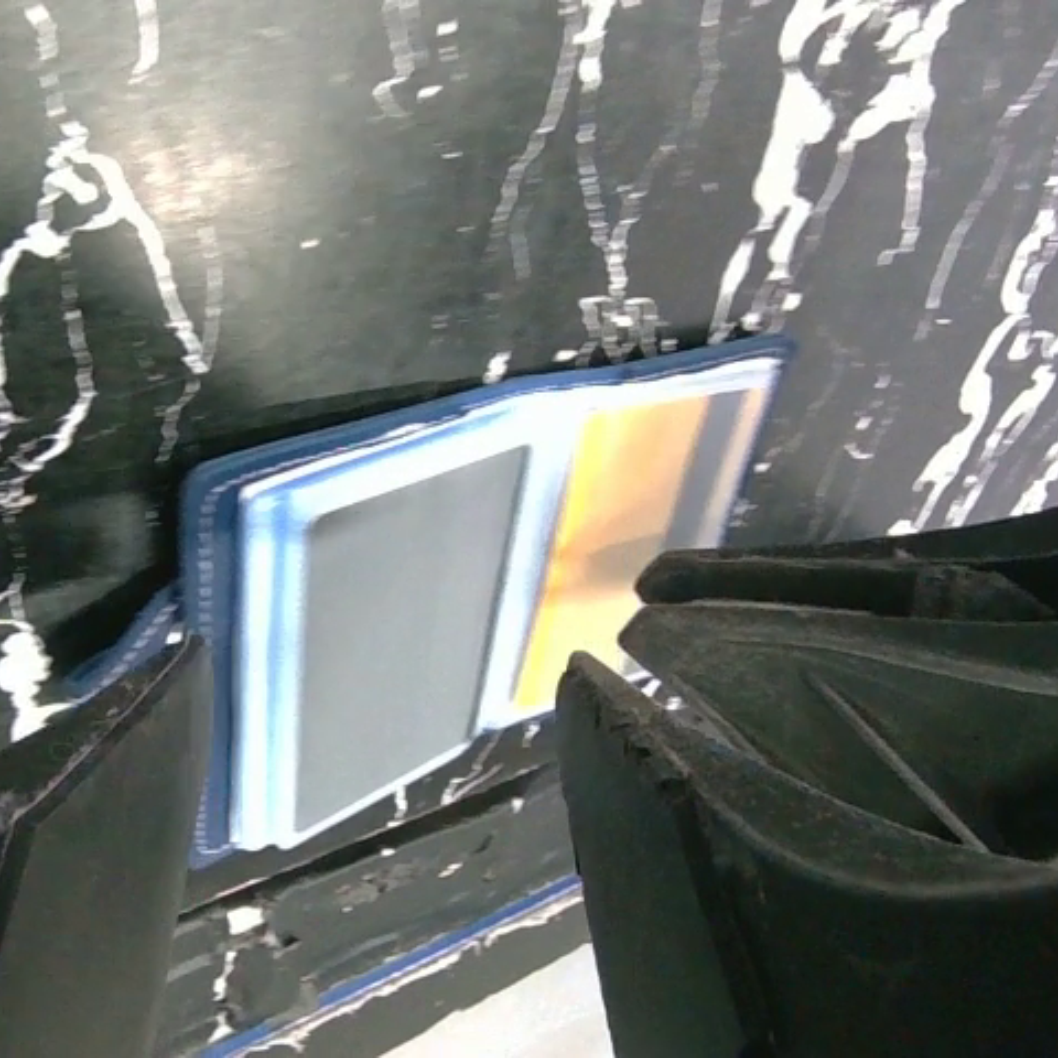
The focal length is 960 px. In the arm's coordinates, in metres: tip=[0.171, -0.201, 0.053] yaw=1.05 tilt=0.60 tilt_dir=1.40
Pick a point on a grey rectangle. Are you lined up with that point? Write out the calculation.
Grey rectangle: at (404, 552)
Where the gripper would land if it went straight down: (290, 554)
Error right in the image ~ 0.024 m
Error up in the image ~ -0.010 m
Image right, in the arm's axes = (cos(yaw), sin(yaw)) = (cos(1.05), sin(1.05)) = (0.498, 0.867)
Image up, in the arm's axes = (-sin(yaw), cos(yaw)) = (-0.867, 0.498)
Move = error right * image right + error up * image up = 0.024 * (0.498, 0.867) + (-0.010) * (-0.867, 0.498) = (0.021, 0.016) m
Target = tip + move = (0.171, -0.201) + (0.021, 0.016) = (0.192, -0.185) m
Length of the move = sqrt(0.021**2 + 0.016**2) = 0.026 m
Lined up (within 0.02 m)? 0.026 >= 0.02, so no
